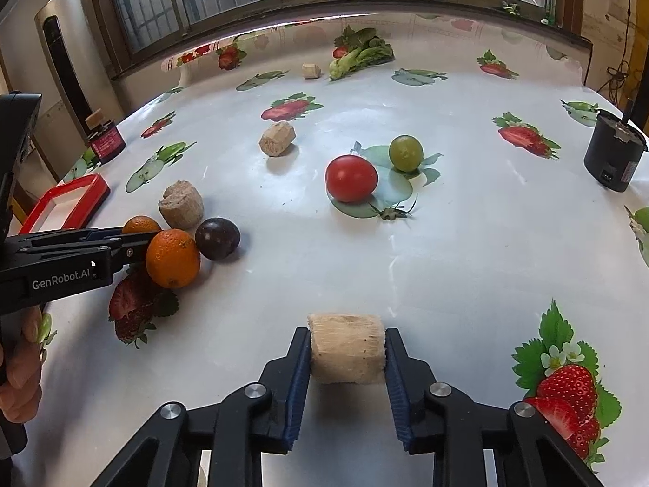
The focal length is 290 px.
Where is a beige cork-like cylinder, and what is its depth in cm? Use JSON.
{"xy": [347, 352], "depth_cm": 10.4}
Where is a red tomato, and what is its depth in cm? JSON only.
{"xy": [351, 178], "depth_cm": 17.1}
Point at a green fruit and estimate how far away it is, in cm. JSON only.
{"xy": [405, 153], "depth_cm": 18.9}
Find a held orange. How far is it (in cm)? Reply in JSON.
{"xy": [139, 222], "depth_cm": 15.9}
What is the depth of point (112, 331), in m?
0.145
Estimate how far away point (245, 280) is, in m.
0.159
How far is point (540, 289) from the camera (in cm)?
13.5
